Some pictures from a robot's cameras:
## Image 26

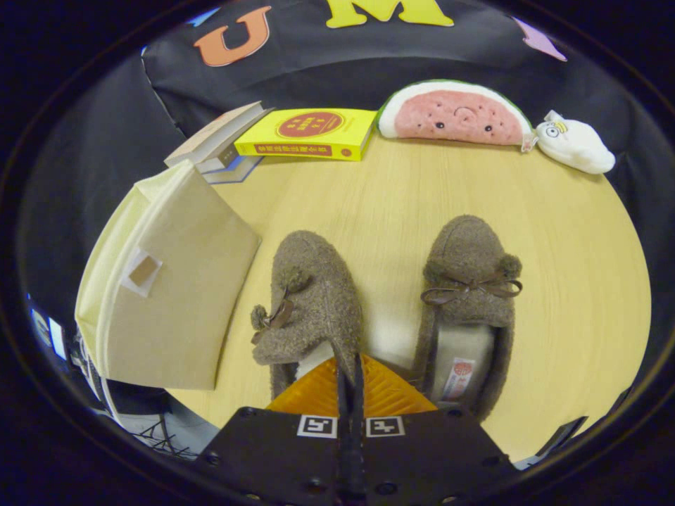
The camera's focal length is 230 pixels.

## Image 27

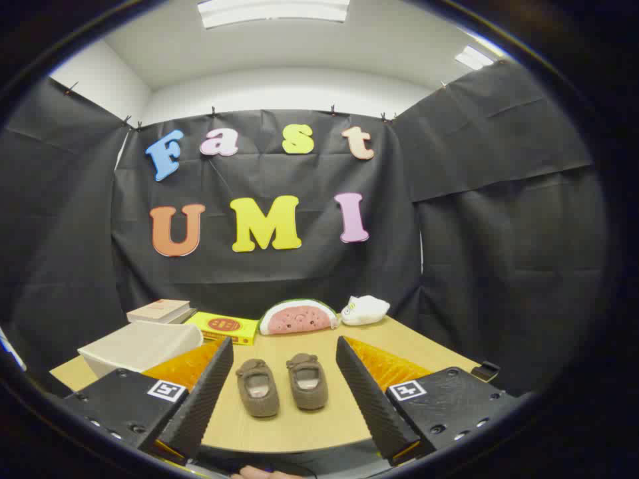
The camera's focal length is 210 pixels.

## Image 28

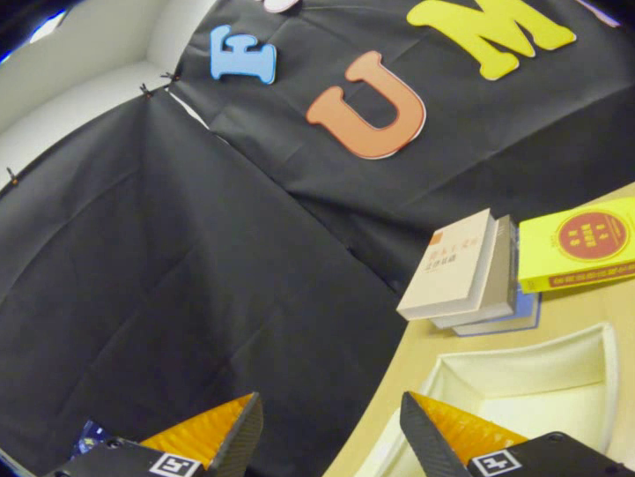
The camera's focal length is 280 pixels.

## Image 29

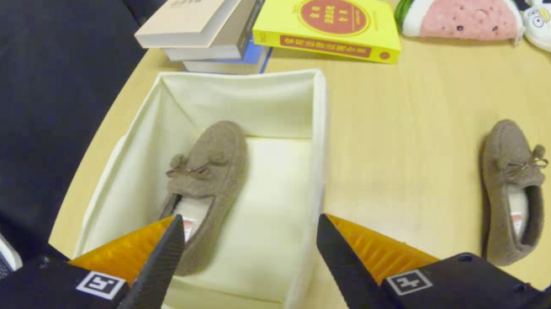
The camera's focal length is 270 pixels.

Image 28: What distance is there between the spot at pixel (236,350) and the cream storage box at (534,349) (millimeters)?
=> 864
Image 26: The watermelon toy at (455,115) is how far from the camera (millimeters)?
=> 284
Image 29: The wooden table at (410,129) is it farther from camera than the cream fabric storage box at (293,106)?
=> Yes
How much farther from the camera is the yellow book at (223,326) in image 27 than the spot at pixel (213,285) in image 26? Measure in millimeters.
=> 437
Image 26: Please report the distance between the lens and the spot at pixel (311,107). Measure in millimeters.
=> 610
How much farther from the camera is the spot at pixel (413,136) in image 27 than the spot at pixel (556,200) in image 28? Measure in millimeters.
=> 583
